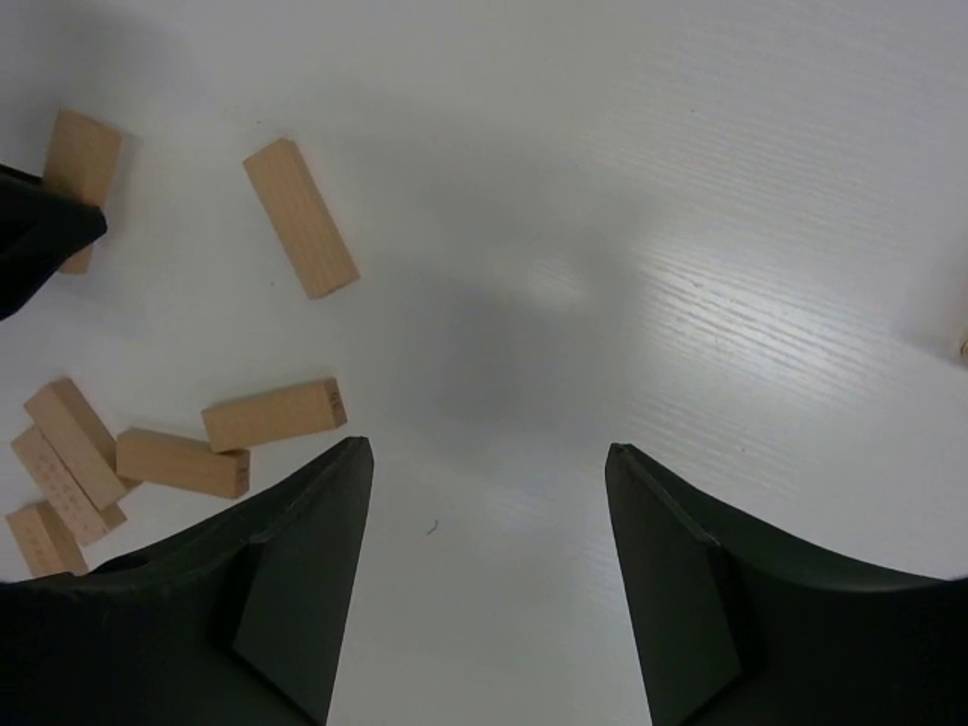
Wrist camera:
Sweeping a sheet leftward across the whole view, which ends up covered first: the light-tan rectangular wooden block near <49, 548> or the wood block near <280, 177>?
A: the light-tan rectangular wooden block B: the wood block
Answer: B
Someone meant to say 'the right one' of the wood block near <280, 177> and the light-tan rectangular wooden block near <49, 548>, as the camera sees them, but said 'the left one' by mistake. Which did they intend, the light-tan rectangular wooden block near <49, 548> or the wood block near <280, 177>?
A: the light-tan rectangular wooden block B: the wood block
Answer: B
